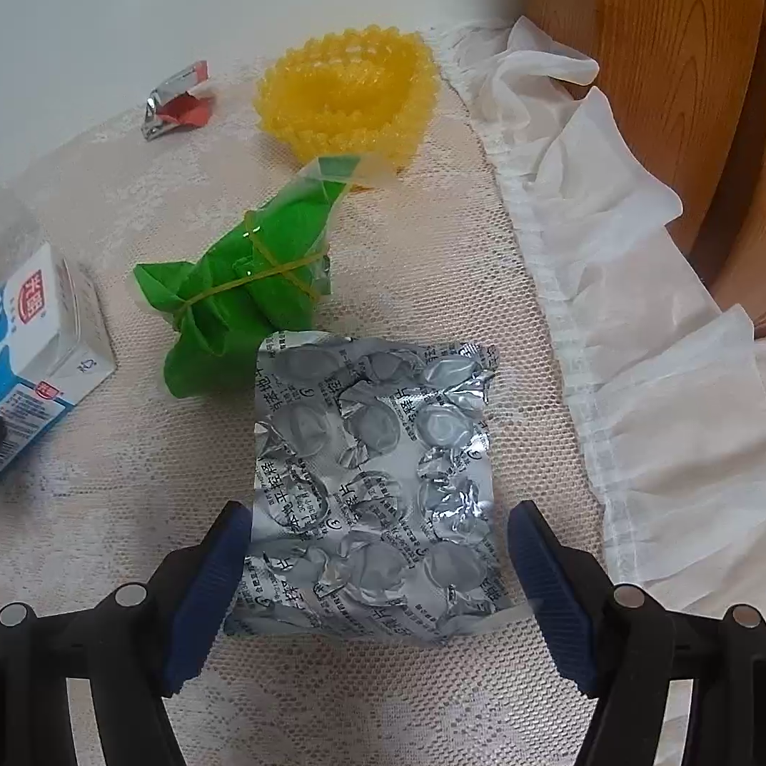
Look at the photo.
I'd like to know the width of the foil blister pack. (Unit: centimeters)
6.7 centimeters
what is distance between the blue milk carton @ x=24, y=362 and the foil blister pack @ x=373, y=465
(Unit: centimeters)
13.8 centimeters
